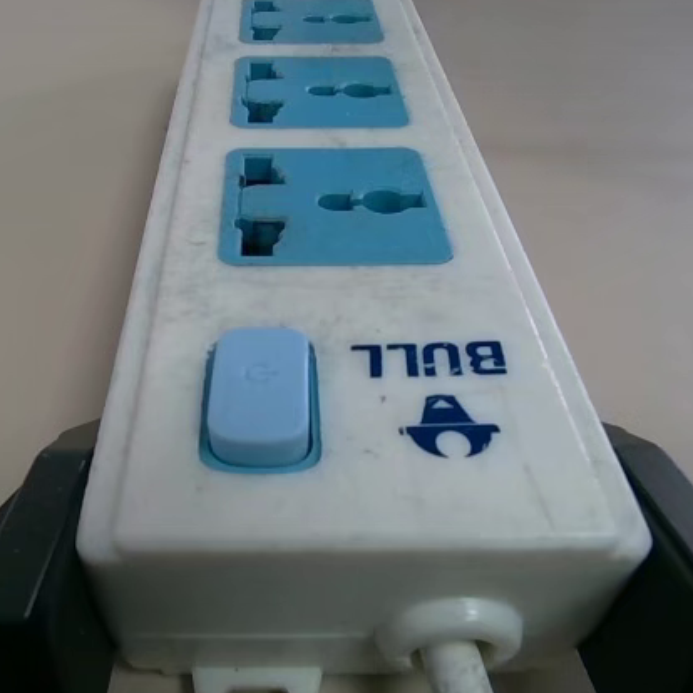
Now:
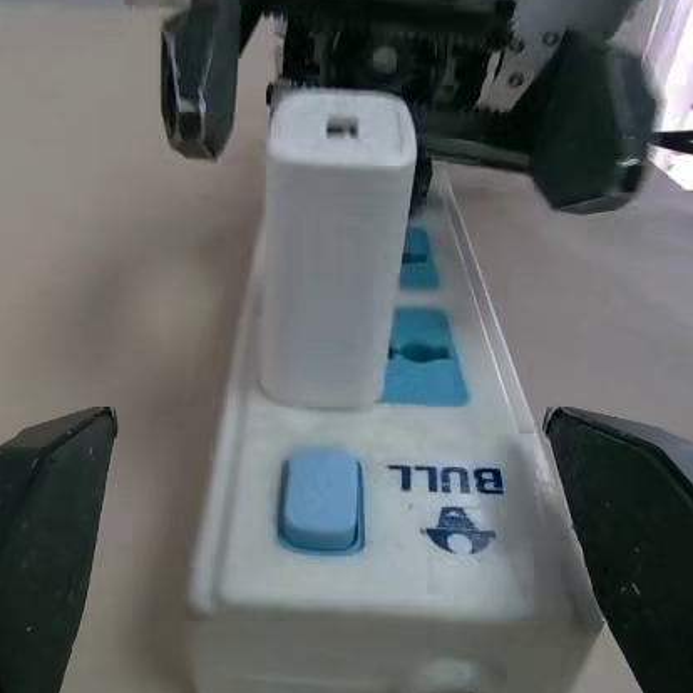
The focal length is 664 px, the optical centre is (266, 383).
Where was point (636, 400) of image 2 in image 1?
out of view
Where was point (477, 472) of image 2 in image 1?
moved
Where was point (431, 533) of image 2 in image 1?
moved
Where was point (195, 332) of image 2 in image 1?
hidden
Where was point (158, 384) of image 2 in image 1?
hidden
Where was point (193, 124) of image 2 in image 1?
out of view
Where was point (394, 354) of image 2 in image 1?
moved
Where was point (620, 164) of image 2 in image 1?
moved
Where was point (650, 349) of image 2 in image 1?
out of view
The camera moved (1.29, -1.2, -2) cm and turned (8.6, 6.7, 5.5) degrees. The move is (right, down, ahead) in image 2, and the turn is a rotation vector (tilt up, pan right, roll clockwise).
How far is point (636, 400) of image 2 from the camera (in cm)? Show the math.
Match in image 1: out of view, so can't triangulate
Depth ~ 17.9 cm
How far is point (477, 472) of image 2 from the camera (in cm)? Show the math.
Match in image 1: it moved, so can't triangulate
Depth ~ 11.1 cm
